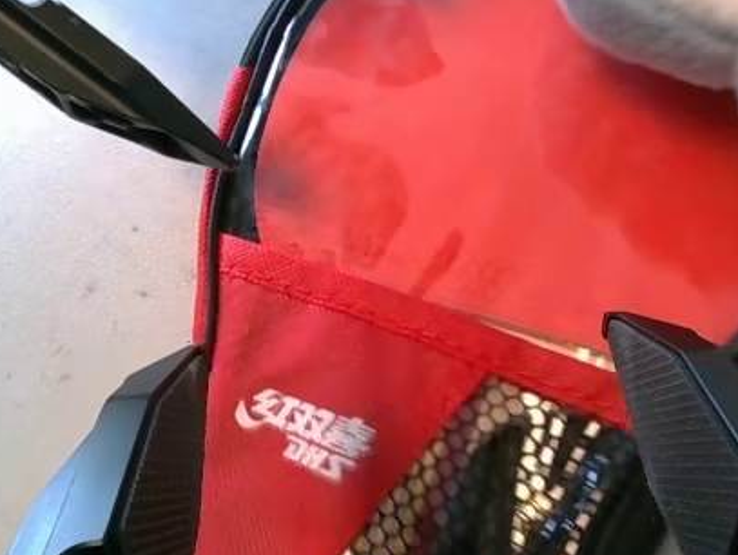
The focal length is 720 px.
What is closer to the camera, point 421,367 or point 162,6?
point 421,367

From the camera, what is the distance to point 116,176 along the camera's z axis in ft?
0.815

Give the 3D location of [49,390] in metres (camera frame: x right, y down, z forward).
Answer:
(-0.101, 0.036, 0.230)

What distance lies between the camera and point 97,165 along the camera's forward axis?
0.251 m

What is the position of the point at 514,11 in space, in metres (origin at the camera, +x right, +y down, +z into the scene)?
(0.044, -0.081, 0.218)

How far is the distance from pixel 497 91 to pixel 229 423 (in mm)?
123

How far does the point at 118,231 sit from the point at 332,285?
84 mm

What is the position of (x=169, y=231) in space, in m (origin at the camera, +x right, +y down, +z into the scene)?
(-0.064, -0.015, 0.237)

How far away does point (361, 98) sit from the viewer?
8.77 inches

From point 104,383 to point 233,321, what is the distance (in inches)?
2.06

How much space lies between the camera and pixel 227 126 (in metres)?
0.232

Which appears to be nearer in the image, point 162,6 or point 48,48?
point 48,48

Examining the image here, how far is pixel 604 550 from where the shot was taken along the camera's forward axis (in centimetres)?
16.5

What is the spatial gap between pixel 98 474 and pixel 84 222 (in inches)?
6.91

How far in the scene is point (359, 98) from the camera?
0.223 metres

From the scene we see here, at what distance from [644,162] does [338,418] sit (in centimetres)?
11.0

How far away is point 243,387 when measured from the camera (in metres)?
0.199

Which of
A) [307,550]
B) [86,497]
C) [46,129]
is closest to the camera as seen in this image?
[86,497]

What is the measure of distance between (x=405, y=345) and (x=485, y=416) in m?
0.029

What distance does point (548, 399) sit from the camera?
0.586 ft

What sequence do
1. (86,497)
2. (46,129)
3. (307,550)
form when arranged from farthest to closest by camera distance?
(46,129)
(307,550)
(86,497)

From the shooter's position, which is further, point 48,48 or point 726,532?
point 48,48

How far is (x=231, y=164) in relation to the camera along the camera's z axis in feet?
0.681
